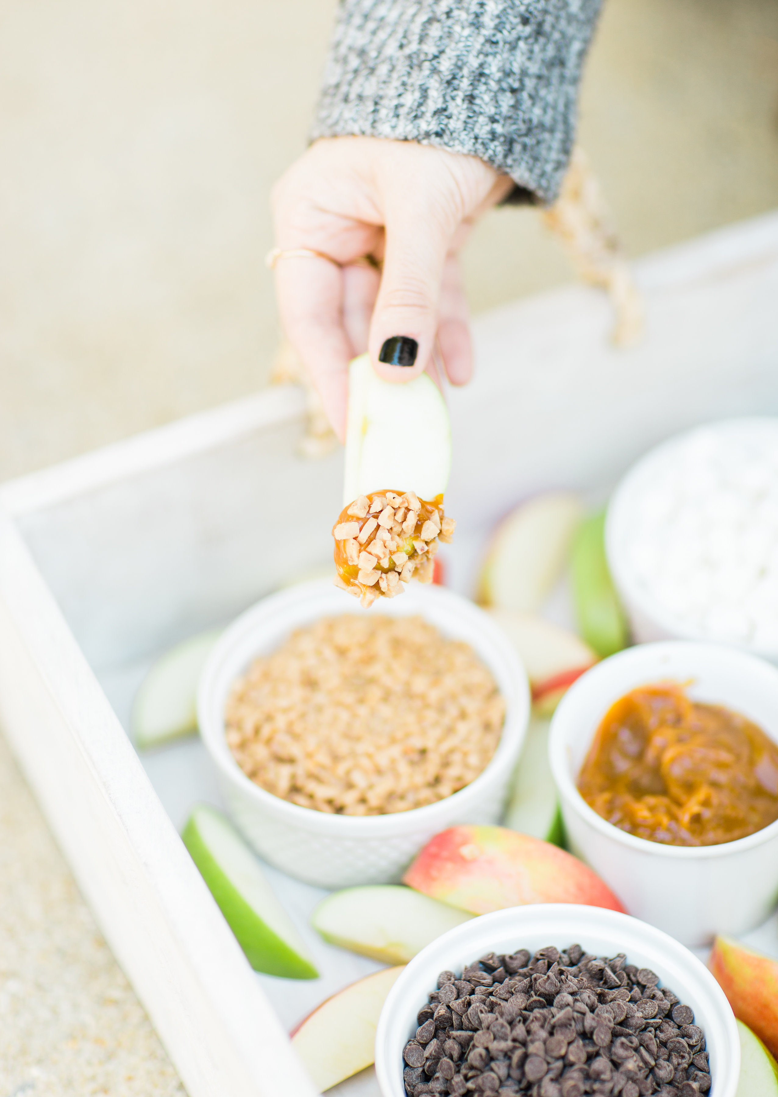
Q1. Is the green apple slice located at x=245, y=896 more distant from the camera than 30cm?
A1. yes

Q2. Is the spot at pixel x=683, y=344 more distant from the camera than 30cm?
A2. yes

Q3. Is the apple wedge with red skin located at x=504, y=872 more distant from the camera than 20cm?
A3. yes

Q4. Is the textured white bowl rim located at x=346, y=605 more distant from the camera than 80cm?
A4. no

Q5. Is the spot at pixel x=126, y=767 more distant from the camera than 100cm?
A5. no

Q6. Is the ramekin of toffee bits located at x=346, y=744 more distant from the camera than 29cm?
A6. yes

